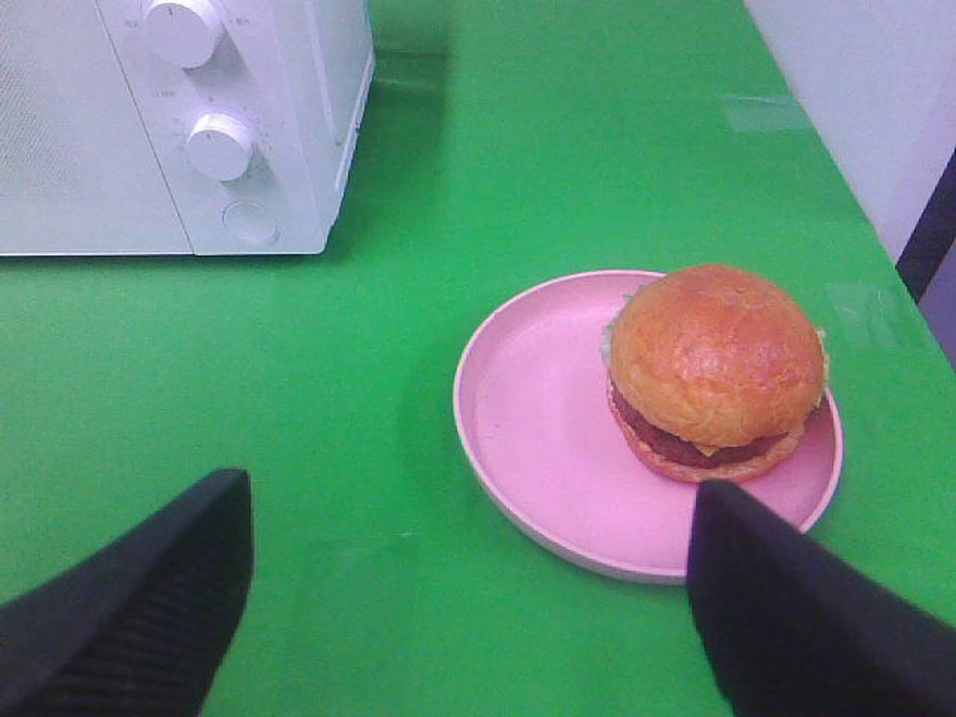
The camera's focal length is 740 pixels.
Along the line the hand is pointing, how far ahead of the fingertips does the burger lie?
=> 203mm
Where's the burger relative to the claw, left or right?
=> Right
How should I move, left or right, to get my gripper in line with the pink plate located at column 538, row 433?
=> Right
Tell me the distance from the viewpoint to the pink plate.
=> 423mm
